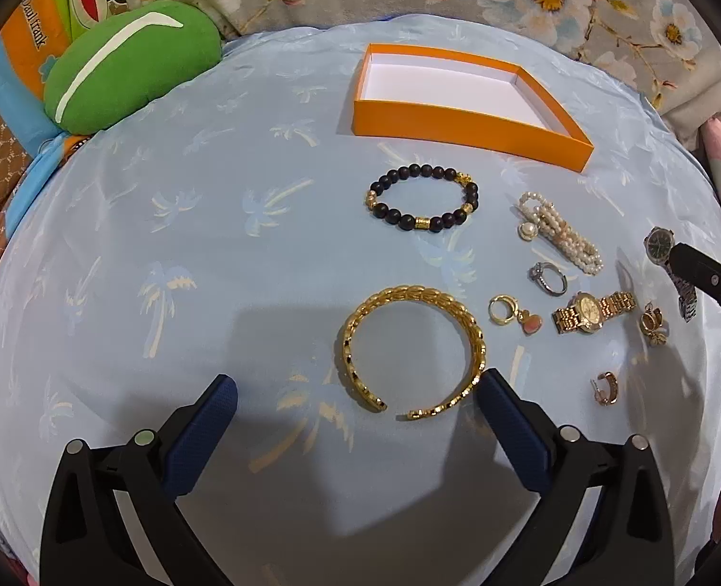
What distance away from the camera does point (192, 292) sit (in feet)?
0.45

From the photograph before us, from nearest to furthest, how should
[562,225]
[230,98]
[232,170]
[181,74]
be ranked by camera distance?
[562,225] < [232,170] < [230,98] < [181,74]

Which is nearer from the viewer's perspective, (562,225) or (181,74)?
(562,225)

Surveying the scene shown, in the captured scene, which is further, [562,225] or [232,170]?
[232,170]

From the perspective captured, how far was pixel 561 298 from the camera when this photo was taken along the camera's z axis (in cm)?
13.3

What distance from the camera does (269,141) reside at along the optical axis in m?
0.21

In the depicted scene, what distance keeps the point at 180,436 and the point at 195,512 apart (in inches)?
2.24

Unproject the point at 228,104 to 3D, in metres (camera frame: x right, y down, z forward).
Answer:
(-0.148, -0.212, 0.256)

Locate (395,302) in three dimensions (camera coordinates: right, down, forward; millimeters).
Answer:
(16, 4, 133)

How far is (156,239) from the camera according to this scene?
6.14 inches

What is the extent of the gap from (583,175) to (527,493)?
254mm

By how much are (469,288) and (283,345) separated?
91mm

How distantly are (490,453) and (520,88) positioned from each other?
410 millimetres

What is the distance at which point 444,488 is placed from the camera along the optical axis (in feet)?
0.30

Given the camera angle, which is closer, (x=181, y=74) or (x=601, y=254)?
(x=601, y=254)

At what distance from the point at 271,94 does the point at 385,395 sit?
322 millimetres

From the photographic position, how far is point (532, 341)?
0.12 metres

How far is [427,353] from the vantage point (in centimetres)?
12.1

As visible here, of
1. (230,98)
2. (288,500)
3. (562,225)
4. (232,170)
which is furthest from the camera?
(230,98)

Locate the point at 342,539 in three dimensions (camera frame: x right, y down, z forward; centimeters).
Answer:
(-0.6, 9.4, 8.2)

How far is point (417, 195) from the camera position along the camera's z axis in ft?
0.56

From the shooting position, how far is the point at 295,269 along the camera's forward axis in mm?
143
